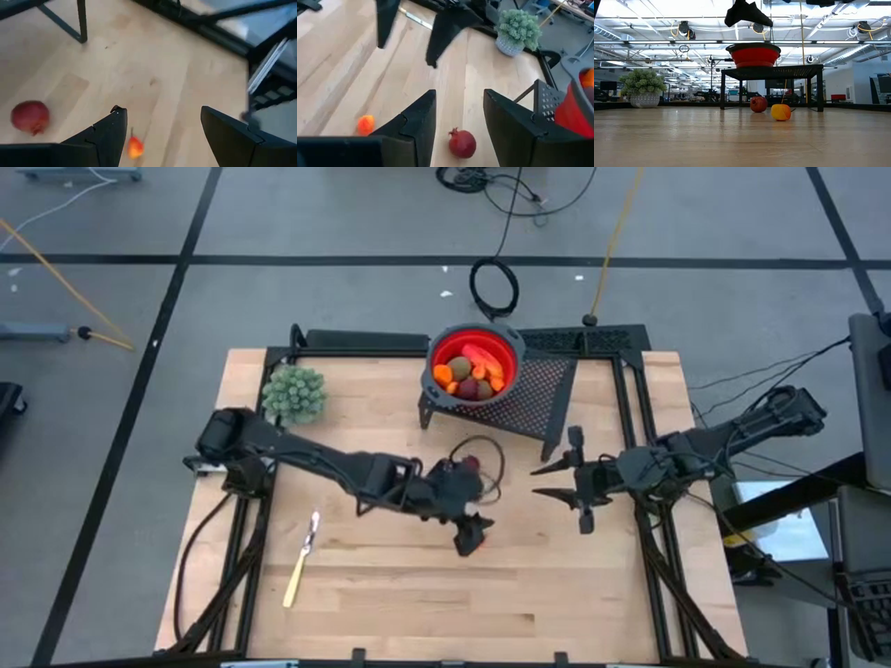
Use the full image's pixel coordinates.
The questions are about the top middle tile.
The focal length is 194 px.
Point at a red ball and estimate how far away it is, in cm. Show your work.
Pixel: (462, 143)
Edge pixels: (448, 143), (476, 143)
Span in the image = 476 - 448 = 28 px
True span ≈ 4.8 cm
Distance = focal length · true span / span in the image = 194 · 4.8 / 28 = 33.3 cm
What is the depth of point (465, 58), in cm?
56.7
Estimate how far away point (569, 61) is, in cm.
28.9
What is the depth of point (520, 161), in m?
0.07
